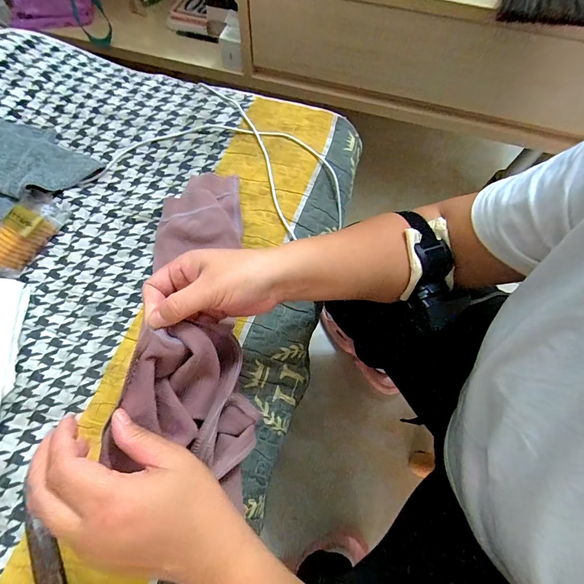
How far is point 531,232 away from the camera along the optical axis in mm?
246

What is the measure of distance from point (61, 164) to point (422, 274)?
526 mm

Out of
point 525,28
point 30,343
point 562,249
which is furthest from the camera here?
point 525,28

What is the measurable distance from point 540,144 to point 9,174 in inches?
39.23

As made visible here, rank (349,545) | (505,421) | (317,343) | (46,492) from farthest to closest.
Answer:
(317,343)
(349,545)
(505,421)
(46,492)

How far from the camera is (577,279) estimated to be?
0.218 metres

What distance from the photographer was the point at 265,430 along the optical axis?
0.387 m

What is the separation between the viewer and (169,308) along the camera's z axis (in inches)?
9.10

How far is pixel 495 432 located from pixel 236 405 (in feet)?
0.729

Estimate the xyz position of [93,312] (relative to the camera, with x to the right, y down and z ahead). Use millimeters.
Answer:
(-262, 26, 414)

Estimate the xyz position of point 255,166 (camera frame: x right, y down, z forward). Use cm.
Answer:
(-5.5, -18.5, 46.9)

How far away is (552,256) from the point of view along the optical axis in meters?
0.238

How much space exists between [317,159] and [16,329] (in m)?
0.471

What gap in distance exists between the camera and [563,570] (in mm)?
203

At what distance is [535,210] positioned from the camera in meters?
0.243

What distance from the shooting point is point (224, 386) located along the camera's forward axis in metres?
0.304

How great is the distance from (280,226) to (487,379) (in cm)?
29.6

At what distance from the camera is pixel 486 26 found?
0.539m

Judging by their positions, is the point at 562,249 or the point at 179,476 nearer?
the point at 179,476

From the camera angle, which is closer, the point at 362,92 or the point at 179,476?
the point at 179,476

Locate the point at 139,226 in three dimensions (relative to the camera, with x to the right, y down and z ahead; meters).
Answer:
(-0.219, -0.093, 0.448)

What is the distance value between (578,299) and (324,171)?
35.3cm

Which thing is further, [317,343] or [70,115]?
[317,343]
